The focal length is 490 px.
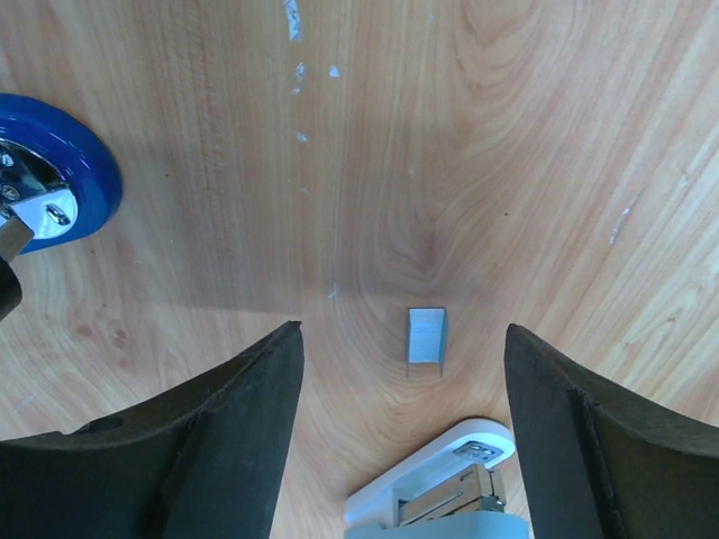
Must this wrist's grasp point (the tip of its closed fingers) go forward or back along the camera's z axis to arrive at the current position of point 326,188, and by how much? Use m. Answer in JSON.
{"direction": "back", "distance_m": 0.019}

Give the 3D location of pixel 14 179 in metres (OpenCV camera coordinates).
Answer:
(-0.079, -0.021, 0.119)

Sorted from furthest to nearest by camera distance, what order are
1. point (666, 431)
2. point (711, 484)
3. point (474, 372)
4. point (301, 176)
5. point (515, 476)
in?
point (515, 476) > point (474, 372) > point (301, 176) > point (666, 431) > point (711, 484)

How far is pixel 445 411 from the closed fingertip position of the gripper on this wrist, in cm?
6.9

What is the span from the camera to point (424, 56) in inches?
4.18

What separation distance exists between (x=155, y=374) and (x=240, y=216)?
0.274 ft

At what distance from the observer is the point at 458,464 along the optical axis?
0.668ft

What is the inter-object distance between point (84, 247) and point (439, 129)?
105mm

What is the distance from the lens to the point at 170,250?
0.146 meters

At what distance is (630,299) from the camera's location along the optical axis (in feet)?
0.505

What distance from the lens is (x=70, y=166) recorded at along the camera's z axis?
118mm

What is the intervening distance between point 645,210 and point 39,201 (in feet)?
0.517

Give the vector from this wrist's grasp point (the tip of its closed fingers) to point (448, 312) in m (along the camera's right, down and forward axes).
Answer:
(0.016, -0.004, 0.012)

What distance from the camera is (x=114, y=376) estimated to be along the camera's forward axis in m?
0.187

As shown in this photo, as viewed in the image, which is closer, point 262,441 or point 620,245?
point 262,441

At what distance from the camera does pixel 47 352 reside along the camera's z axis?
0.178 meters

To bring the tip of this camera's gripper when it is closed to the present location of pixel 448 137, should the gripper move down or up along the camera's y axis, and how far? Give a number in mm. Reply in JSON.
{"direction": "up", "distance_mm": 51}

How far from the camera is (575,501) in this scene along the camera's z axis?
0.272ft

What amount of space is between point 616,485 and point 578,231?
0.282ft

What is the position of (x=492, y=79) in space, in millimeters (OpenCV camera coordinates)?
(30, -44, 109)

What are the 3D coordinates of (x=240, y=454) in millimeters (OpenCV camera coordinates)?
(-22, 35, 93)

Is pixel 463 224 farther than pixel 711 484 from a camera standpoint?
Yes

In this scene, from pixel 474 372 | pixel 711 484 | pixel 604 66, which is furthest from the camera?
pixel 474 372

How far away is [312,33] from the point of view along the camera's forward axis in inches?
4.11

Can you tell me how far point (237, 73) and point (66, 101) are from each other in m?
0.040

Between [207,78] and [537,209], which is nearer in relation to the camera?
[207,78]

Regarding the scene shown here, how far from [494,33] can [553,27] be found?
13mm
